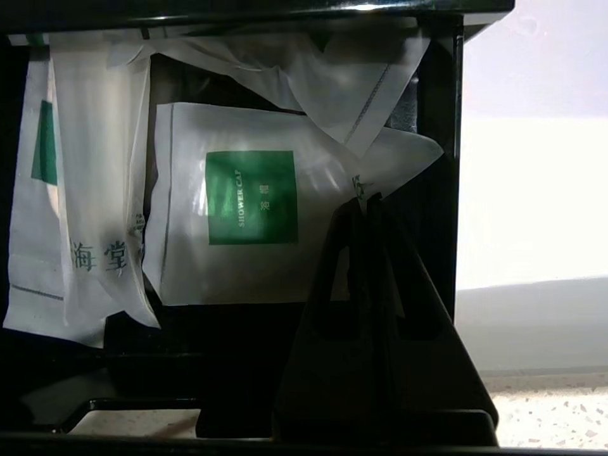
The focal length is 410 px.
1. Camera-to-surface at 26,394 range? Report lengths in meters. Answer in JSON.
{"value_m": 0.154}
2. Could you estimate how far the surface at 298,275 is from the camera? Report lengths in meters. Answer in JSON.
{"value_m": 0.153}
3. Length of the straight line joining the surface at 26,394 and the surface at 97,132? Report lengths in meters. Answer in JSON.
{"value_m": 0.099}
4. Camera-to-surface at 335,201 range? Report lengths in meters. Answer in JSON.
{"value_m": 0.146}
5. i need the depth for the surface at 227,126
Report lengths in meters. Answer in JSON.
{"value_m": 0.144}
